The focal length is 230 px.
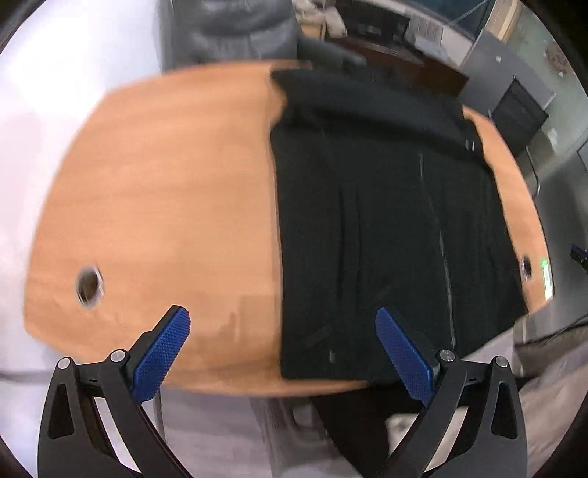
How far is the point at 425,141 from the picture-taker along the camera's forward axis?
35.1cm

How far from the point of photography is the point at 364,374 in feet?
0.832

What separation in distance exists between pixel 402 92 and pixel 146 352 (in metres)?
0.576

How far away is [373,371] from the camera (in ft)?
0.832

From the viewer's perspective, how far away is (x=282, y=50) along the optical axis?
888mm

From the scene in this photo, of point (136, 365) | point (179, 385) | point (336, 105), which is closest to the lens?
point (136, 365)

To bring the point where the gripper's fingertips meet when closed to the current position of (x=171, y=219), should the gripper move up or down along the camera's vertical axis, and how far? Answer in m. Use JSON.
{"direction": "up", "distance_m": 0.069}

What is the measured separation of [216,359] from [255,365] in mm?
55

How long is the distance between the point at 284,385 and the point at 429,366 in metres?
0.252

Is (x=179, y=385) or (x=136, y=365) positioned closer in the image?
(x=136, y=365)

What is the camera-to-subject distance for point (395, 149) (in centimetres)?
34.3

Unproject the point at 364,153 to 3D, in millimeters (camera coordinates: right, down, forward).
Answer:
(132, -147, 337)

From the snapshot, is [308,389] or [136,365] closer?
[136,365]

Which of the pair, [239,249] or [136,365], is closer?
[136,365]

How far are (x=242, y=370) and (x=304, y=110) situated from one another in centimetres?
41.9

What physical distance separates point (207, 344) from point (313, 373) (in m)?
0.149

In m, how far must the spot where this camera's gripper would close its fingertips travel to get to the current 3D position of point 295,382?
0.201

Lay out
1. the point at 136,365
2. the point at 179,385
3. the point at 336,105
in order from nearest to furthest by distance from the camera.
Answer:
the point at 136,365, the point at 179,385, the point at 336,105

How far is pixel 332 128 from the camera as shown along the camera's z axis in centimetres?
34.5

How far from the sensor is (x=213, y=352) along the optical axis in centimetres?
27.2

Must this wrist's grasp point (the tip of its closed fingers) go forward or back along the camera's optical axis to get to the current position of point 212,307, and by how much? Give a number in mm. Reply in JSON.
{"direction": "forward", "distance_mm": 163}

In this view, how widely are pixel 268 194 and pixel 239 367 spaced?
25.1 cm

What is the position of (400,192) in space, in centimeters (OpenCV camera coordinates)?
(18.6, -7.9, 32.2)

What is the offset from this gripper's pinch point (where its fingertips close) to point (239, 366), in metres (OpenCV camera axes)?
(-0.060, 0.134, 0.137)

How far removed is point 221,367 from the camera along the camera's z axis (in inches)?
10.44

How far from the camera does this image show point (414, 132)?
0.345 metres

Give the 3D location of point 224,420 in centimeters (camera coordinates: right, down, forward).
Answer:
(-30.2, 89.9, 83.9)
